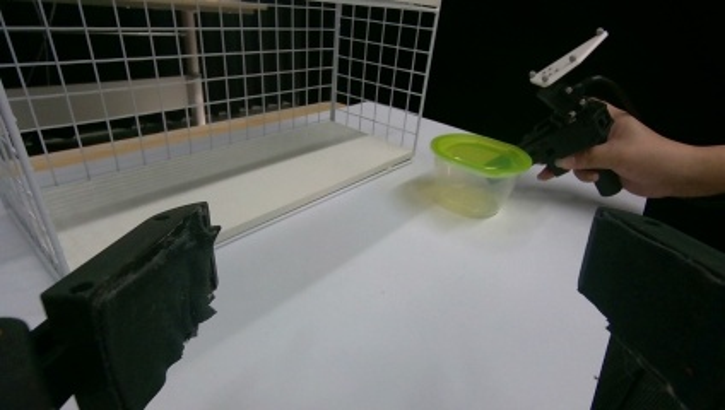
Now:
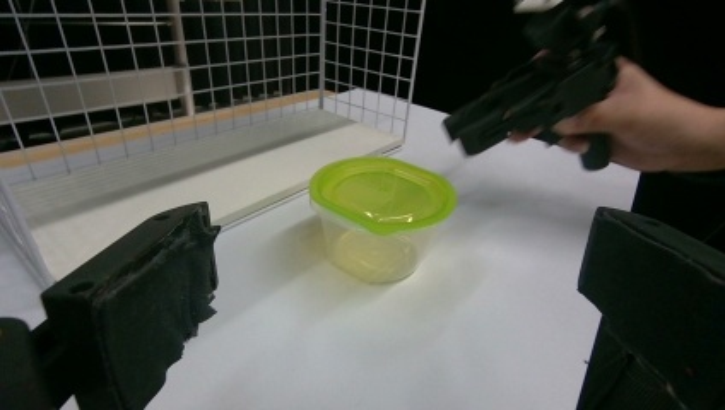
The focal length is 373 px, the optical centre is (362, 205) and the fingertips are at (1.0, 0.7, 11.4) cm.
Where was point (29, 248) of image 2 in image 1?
[55, 252]
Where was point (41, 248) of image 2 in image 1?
[65, 252]
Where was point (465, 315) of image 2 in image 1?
[473, 325]
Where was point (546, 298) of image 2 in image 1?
[556, 310]
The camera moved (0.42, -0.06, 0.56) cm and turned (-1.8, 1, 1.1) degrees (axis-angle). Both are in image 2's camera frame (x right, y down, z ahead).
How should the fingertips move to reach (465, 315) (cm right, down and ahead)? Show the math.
Same point in image 1: (473, 325)
Lens distortion: small
Corrected for the turn = (473, 325) rotated by (1.8, -1, -1.1) degrees = (467, 310)
Disparity in y = 310 - 315 = -5 px, too small to triangulate
Depth: about 25.6 cm
Right of the camera = (x - centre x) * depth / focal length = (465 - 362) * 25.6 / 373 = 7.1 cm
Down from the camera = (y - centre y) * depth / focal length = (315 - 205) * 25.6 / 373 = 7.5 cm
From the fingertips = (right, down, depth) - fingertips = (7.1, 7.5, 25.6) - (1.0, 0.7, 11.4) = (6.1, 6.8, 14.2) cm
If I closed now, would that point be between the fingertips? no
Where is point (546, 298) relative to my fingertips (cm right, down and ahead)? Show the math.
Same point in image 1: (556, 310)
Lens distortion: small
Corrected for the turn = (556, 310) rotated by (1.8, -1, -1.1) degrees = (548, 293)
Disparity in y = 293 - 298 = -5 px, too small to triangulate
Depth: about 27.7 cm
Right of the camera: about 13.8 cm
Down from the camera: about 7.0 cm
From the fingertips = (right, down, depth) - fingertips = (13.8, 7.0, 27.7) - (1.0, 0.7, 11.4) = (12.8, 6.3, 16.3) cm
If I closed now, would that point be between the fingertips? no
